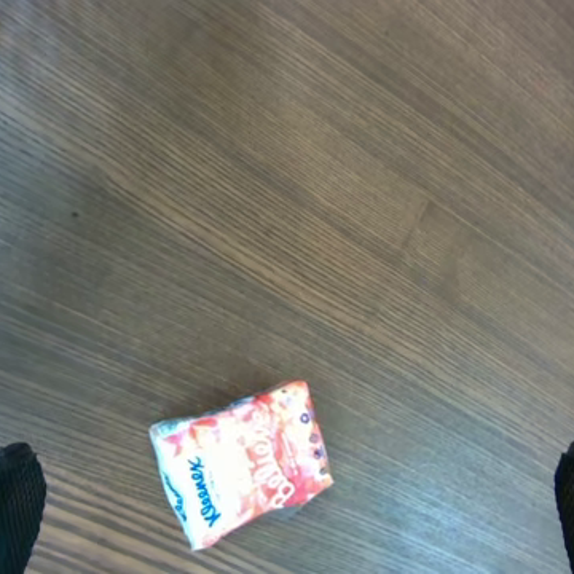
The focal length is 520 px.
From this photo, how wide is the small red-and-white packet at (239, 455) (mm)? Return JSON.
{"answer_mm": 48}
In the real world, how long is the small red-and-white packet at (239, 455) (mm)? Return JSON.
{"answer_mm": 72}
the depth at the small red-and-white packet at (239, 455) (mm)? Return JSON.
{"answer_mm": 224}
